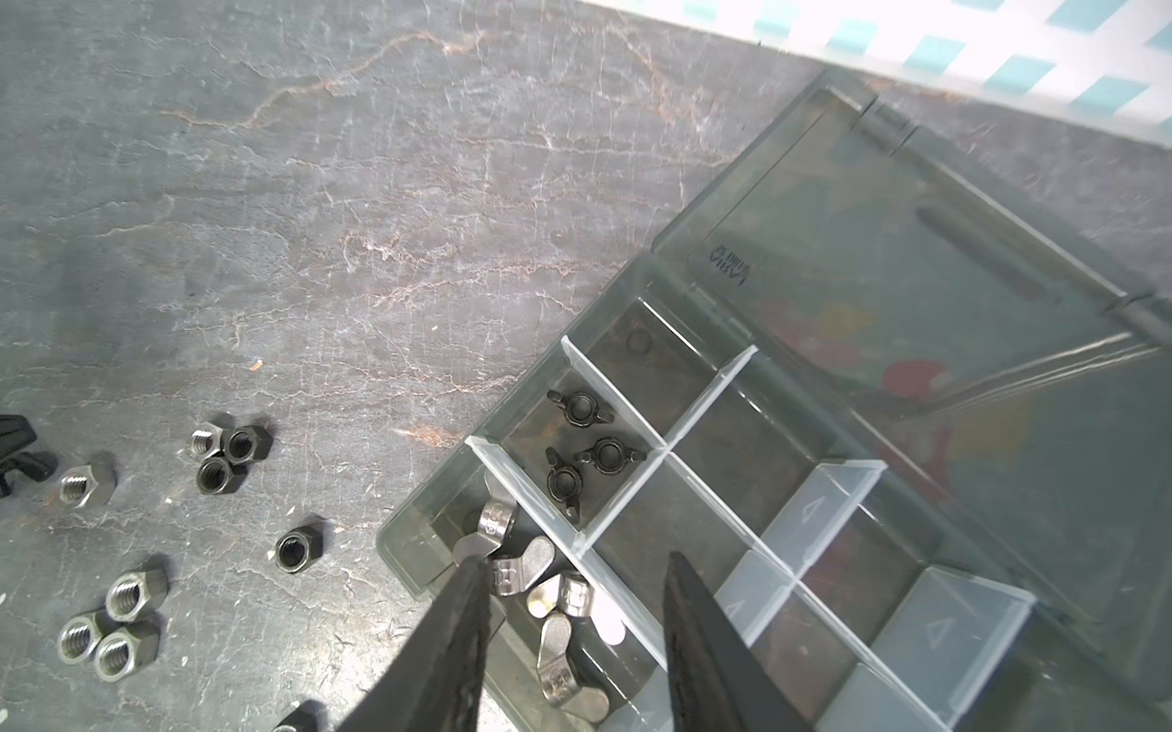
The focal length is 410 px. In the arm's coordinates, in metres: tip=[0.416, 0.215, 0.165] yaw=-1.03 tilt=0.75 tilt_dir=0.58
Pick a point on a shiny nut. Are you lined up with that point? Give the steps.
Shiny nut: pixel (128, 649)
Going straight down, the gripper lands at: (586, 538)
Offset right in the picture ≈ -0.255 m
Offset up in the picture ≈ -0.063 m
Picture right, in the arm's axes = (cos(yaw), sin(yaw)) = (cos(-1.03), sin(-1.03)) = (0.515, -0.857)
Picture up, in the arm's axes = (-sin(yaw), cos(yaw)) = (0.857, 0.515)
Move = offset right × picture right + offset up × picture up = -0.255 × (0.515, -0.857) + (-0.063) × (0.857, 0.515) = (-0.185, 0.186) m
Goal = tip + move = (0.416, 0.215) + (-0.185, 0.186) = (0.231, 0.401) m
Distance to move = √((-0.185)² + 0.186²) = 0.262 m
Lined up (within 0.02 m)? 0.262 ≥ 0.02, so no
